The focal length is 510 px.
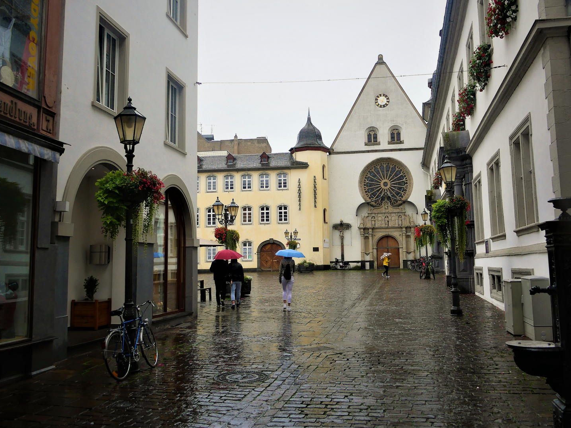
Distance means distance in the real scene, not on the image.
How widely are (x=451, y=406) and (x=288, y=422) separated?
1776 millimetres

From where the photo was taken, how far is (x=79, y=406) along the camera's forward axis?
5709 mm

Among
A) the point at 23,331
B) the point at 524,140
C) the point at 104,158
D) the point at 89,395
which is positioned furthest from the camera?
the point at 524,140

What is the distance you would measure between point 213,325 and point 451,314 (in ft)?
19.4

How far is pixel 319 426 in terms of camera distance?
488cm

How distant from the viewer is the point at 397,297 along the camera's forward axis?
18.7m

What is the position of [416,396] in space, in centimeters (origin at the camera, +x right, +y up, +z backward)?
(149, -208, -579)

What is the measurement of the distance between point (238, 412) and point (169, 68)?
32.6 ft

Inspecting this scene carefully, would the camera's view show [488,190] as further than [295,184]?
No

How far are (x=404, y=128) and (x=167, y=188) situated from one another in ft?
130

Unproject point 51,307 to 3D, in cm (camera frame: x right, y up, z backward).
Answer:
(-355, -142, -775)

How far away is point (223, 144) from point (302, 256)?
52670 millimetres

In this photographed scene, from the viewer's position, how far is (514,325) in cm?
942

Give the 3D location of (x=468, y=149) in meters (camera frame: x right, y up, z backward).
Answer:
(6.65, 2.36, -18.57)

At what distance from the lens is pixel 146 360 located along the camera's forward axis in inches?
298

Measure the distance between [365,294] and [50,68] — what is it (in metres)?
15.1

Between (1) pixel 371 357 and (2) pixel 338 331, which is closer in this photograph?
(1) pixel 371 357

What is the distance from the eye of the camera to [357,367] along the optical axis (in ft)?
24.3

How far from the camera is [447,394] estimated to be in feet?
19.2

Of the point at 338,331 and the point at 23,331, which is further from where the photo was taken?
the point at 338,331

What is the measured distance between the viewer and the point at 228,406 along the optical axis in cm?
559

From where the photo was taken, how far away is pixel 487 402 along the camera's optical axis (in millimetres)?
5498

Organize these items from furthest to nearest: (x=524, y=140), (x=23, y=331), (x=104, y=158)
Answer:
(x=524, y=140), (x=104, y=158), (x=23, y=331)
